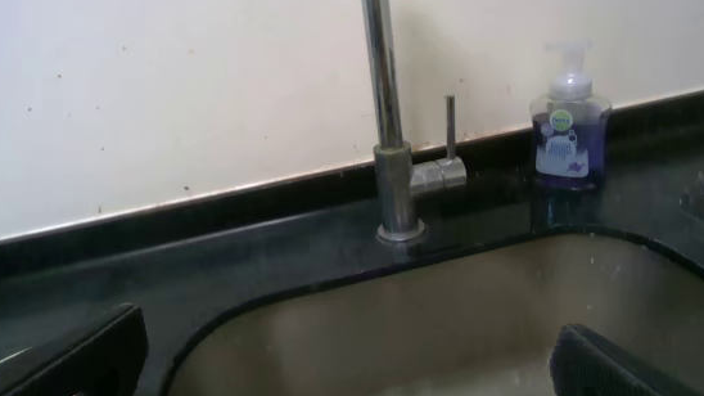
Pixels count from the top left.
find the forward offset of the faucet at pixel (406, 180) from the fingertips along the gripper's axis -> 0.309 m.
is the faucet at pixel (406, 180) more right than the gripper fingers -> Yes.
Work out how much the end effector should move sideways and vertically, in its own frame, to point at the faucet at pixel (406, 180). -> Right: 0.052 m, then down: 0.115 m.
